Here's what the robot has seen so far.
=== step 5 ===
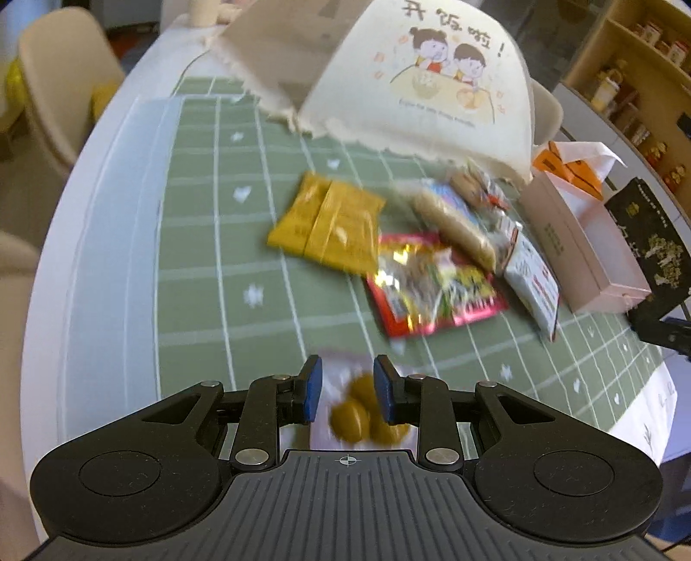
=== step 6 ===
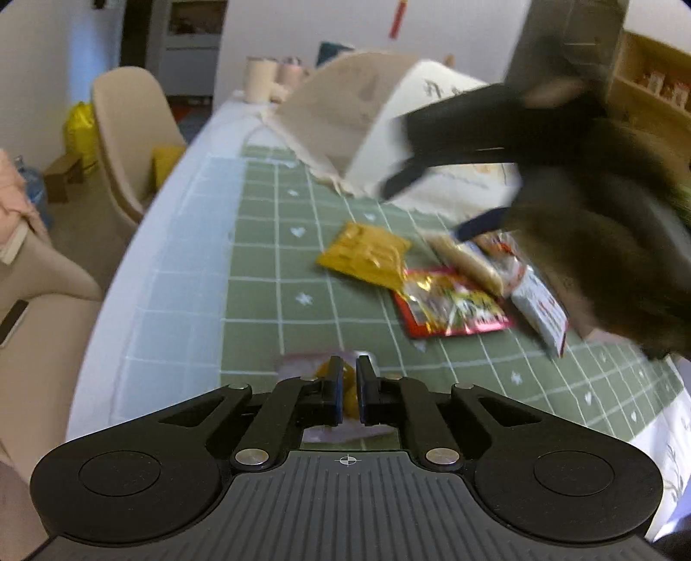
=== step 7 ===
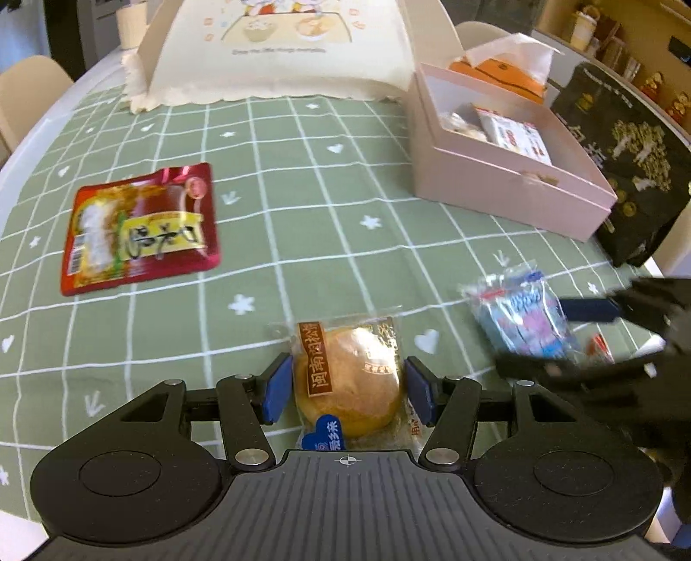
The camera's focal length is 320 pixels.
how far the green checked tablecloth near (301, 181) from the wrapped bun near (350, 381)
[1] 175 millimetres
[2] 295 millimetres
[1] 175 millimetres

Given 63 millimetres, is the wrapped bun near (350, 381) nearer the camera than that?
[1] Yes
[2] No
[2] No

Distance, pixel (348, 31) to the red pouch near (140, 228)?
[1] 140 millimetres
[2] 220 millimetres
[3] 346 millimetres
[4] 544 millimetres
[3] 346 millimetres

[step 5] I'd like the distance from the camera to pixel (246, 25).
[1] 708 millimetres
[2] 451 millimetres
[2] 451 millimetres

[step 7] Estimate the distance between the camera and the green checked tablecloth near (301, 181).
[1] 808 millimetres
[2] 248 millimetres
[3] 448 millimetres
[2] 248 millimetres

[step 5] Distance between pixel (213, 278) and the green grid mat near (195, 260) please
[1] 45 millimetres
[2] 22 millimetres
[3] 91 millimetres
[2] 22 millimetres

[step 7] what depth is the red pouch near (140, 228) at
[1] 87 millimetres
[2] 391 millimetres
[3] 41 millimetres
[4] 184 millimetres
[4] 184 millimetres

